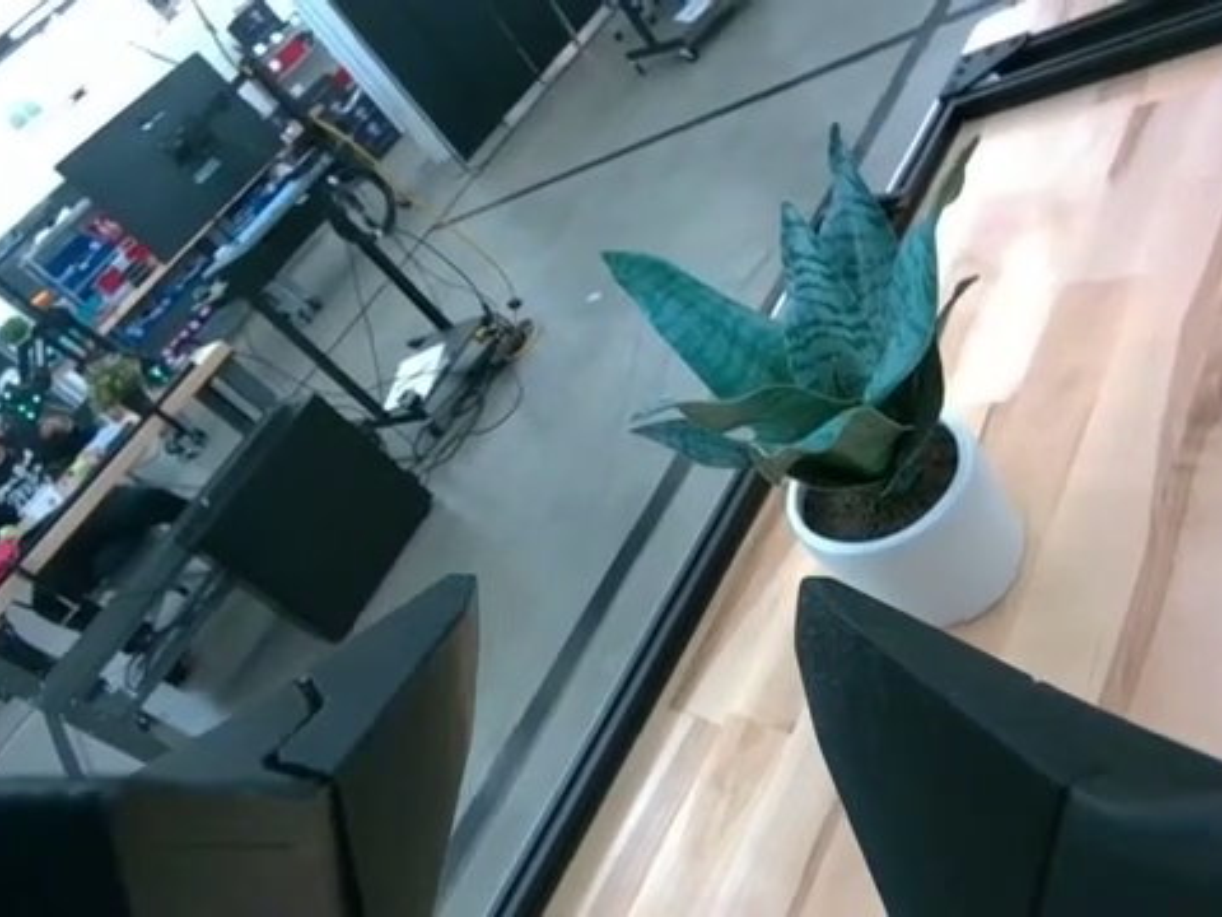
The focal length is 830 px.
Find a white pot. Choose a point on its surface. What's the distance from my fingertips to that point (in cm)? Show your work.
Where the fingertips would meet: at (640, 609), depth: about 11.0 cm
White pot: at (940, 569), depth: about 39.2 cm
Ahead = object depth - fingertip depth = 39.2 - 11.0 = 28.2 cm
Right of the fingertips: about 16.9 cm
Down from the fingertips: about 3.1 cm
Straight-line distance = sqrt(ahead^2 + right^2 + down^2) = sqrt(28.2^2 + 16.9^2 + 3.1^2) = 33.0 cm
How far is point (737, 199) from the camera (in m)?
2.757
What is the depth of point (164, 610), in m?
2.955
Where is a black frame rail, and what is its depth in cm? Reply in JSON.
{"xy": [1108, 52], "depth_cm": 61.5}
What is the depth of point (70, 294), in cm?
401.1
